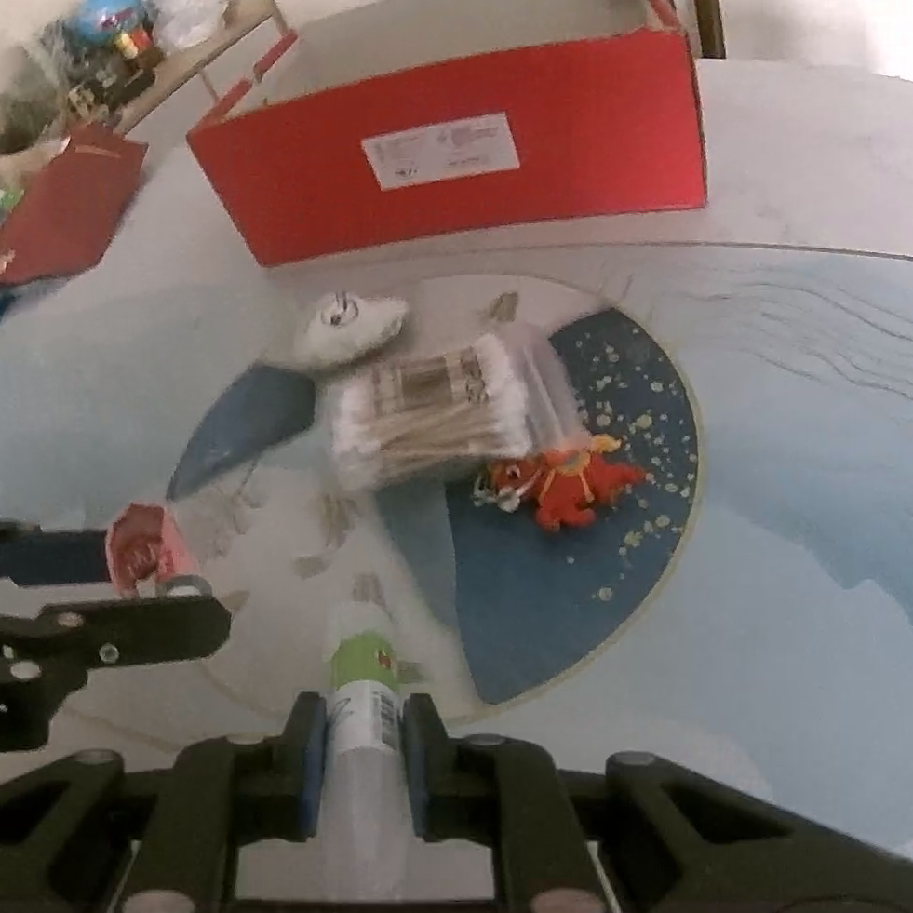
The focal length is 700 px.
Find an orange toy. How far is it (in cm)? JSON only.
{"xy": [569, 485], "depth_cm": 23.6}
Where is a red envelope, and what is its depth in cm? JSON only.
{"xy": [62, 224], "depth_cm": 56.9}
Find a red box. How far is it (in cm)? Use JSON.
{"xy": [532, 94], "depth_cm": 27.9}
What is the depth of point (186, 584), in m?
0.20
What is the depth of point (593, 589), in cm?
22.7
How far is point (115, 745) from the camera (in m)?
0.26
